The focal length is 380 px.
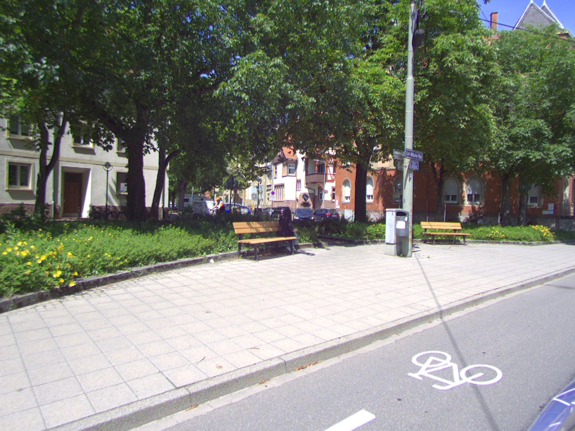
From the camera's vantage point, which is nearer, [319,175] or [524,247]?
[524,247]

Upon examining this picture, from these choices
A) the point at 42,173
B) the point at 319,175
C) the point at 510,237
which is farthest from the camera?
the point at 319,175

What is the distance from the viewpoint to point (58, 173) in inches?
938

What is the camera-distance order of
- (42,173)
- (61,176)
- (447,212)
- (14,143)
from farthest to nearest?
(447,212)
(61,176)
(14,143)
(42,173)

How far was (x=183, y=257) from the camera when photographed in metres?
7.63

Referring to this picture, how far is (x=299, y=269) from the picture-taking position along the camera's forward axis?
7.77m

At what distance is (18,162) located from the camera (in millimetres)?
21964

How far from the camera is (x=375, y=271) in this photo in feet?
26.7

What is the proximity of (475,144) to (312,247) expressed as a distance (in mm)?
9258

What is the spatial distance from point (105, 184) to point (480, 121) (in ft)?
76.5

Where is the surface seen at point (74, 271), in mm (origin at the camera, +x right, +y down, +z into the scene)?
(-2956, 750, 5051)

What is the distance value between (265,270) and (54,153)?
18.5 metres

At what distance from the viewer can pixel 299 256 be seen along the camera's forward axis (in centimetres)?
941

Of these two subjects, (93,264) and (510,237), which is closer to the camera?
(93,264)

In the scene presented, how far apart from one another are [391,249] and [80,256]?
27.3 ft

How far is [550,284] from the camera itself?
851cm

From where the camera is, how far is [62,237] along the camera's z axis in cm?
673

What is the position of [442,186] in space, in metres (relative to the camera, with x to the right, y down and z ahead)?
(13.33, -2.43, 33.56)

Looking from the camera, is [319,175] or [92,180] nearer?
[92,180]

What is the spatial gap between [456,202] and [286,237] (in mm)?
31650

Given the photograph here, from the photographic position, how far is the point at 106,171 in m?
26.1

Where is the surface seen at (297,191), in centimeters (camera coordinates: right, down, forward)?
(154, -373, 6071)

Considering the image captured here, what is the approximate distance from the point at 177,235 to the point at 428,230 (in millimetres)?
10656
